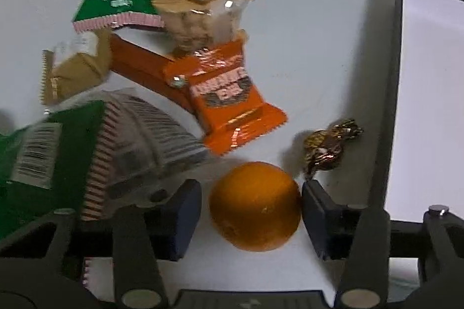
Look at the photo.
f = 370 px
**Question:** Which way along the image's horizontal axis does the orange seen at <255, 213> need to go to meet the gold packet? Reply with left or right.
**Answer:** left

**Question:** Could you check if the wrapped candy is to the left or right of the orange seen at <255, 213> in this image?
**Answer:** right

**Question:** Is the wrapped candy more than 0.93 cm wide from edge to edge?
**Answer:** yes

